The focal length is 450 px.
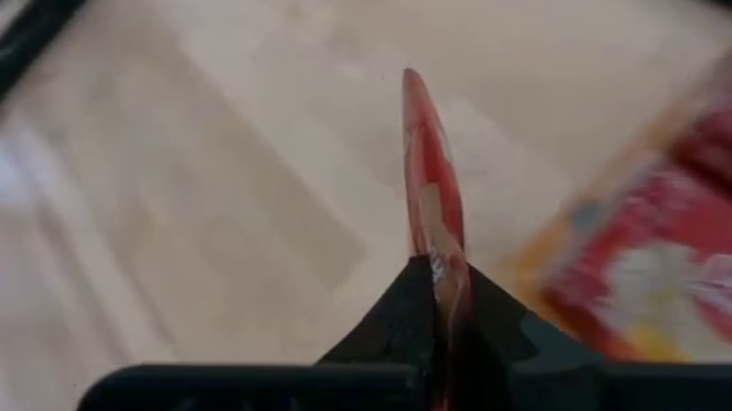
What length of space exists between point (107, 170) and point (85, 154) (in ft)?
0.165

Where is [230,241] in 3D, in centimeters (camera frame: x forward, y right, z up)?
(41.1, -12.3, -3.3)

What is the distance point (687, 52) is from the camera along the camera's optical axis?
0.963ft

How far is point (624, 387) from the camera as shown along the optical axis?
3.4cm

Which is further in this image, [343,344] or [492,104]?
[492,104]

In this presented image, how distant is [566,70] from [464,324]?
30.9 cm

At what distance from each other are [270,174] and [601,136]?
0.907ft

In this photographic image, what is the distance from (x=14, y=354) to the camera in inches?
19.15

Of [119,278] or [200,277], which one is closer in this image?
[200,277]

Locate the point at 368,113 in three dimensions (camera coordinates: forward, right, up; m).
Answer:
(0.387, 0.002, 0.081)

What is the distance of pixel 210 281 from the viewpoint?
1.344ft

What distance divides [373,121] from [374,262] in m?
0.122

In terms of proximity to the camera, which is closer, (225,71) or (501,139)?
(501,139)

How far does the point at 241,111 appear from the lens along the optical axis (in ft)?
1.469

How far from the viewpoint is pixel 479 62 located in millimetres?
357

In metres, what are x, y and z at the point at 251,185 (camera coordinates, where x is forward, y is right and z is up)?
(0.419, -0.106, 0.019)

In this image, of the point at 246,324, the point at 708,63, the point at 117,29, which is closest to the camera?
the point at 708,63

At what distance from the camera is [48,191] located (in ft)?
1.769

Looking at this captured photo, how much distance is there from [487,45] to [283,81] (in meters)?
0.197

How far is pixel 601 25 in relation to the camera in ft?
1.060

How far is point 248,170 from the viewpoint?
425 mm

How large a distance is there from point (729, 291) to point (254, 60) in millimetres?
431

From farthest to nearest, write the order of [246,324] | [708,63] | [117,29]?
[117,29]
[246,324]
[708,63]
